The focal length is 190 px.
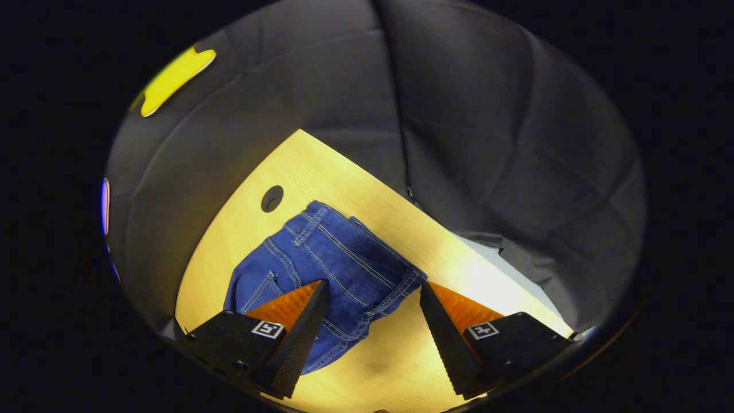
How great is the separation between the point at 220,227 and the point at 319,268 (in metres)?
0.28

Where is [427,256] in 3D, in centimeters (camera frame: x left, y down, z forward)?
(-6.6, 5.7, 19.0)

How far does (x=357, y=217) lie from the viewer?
0.23 m

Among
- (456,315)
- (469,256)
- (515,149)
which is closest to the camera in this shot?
(456,315)

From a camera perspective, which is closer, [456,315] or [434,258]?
[456,315]

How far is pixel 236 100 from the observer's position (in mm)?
181

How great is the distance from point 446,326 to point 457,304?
28mm

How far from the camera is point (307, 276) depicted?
19.5 centimetres

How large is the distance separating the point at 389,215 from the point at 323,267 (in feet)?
0.34

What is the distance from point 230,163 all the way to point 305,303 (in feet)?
1.06

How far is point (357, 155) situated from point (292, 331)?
431mm

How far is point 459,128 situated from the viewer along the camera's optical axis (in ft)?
1.04

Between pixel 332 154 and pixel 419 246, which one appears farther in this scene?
pixel 332 154

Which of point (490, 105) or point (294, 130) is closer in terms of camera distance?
point (490, 105)

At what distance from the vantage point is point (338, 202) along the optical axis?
24.1 centimetres

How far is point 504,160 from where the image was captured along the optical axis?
0.946 feet

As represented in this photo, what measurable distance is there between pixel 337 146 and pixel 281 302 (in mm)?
382

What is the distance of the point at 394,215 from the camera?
0.22 m

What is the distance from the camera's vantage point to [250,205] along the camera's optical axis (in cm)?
29.4

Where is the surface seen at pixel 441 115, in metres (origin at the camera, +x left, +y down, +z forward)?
(-0.156, -0.231, 0.321)

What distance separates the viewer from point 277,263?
0.21 metres

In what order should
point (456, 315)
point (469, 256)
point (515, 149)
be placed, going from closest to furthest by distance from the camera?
1. point (456, 315)
2. point (469, 256)
3. point (515, 149)

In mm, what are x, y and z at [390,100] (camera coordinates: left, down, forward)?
(-48, -275, 332)
